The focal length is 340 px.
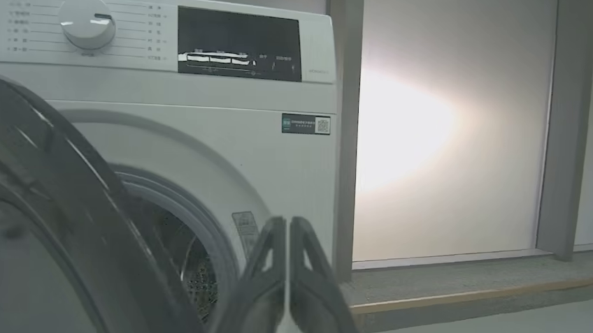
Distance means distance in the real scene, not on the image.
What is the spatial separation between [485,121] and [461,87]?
21.1 centimetres

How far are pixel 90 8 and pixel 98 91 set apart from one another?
0.092 meters

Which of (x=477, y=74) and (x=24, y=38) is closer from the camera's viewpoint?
(x=24, y=38)

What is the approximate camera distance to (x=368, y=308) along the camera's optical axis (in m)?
1.209

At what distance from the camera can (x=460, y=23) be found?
1556mm

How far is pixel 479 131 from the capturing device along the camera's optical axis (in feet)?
5.374

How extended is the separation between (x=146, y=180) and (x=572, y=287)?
179.1 centimetres

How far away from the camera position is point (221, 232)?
1.446ft

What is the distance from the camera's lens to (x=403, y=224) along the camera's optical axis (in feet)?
5.206

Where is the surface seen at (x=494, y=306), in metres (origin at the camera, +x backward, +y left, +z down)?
(-1.350, -0.799, 0.568)

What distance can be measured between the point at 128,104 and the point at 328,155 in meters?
0.250

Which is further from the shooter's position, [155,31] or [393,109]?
[393,109]

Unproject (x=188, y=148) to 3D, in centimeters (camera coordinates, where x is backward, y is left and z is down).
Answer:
(-42.5, 13.4, -2.2)

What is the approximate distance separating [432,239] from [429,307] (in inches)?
16.67

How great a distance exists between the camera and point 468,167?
1643 millimetres

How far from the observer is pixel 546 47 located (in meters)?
1.693

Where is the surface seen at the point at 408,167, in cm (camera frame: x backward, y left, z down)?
(-157.1, -50.3, 0.6)

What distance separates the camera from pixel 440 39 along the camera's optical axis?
1.542 m

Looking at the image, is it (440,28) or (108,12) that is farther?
(440,28)

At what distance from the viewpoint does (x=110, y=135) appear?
0.397 meters

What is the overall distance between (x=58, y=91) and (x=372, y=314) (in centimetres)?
117.3
